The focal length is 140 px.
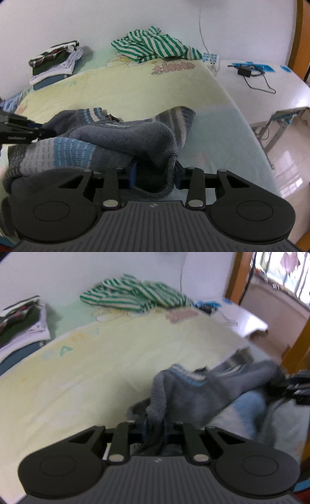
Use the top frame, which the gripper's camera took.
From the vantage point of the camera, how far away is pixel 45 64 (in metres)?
0.42

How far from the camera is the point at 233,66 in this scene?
62.4 centimetres

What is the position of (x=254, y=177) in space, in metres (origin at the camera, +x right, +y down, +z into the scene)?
(0.142, 0.073, 0.161)

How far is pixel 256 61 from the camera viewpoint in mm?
691

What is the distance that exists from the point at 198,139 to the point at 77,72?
534mm

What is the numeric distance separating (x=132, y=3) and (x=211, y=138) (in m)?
0.66

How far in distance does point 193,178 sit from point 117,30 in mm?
726

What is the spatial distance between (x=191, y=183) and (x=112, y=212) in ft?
0.15

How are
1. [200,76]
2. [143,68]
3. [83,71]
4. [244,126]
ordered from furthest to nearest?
[83,71], [143,68], [200,76], [244,126]

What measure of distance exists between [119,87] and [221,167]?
304 mm

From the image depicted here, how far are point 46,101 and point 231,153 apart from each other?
1.797ft

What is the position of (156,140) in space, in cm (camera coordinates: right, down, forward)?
(0.1, 1.3, 12.5)

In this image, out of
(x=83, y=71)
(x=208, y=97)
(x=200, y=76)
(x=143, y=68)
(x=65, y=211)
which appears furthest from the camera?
(x=83, y=71)

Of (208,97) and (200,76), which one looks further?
(200,76)

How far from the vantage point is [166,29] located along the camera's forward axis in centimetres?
59.2

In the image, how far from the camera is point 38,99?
16.61 inches

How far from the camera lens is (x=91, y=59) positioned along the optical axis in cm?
58.0

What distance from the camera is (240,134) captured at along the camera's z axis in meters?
0.21

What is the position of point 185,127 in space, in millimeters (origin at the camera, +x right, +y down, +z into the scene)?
(45, 2, 208)

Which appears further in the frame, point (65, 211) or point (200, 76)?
point (200, 76)

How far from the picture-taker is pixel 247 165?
0.18 meters

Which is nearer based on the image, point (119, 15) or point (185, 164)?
point (185, 164)

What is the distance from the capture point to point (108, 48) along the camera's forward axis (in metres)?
0.63
